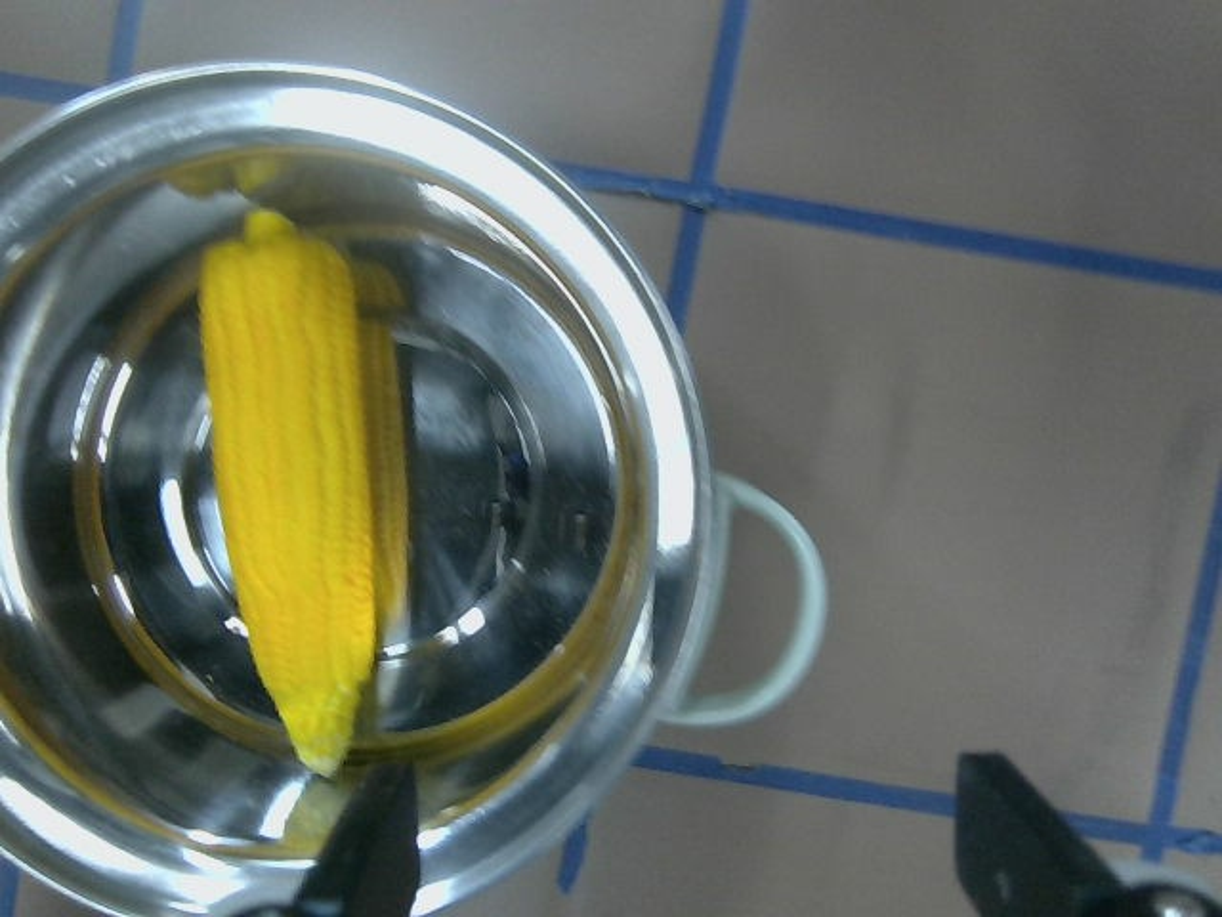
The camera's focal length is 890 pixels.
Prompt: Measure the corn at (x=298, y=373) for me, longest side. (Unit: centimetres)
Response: 18.2cm.

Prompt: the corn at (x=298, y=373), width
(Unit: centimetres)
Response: About 6.4cm.

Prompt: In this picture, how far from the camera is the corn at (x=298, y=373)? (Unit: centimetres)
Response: 28.2cm.

